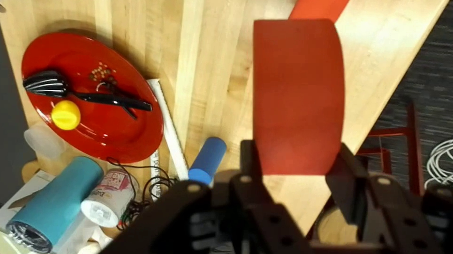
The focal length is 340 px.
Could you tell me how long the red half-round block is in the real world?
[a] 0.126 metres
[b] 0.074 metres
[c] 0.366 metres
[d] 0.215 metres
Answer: b
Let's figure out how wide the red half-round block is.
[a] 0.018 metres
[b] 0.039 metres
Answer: b
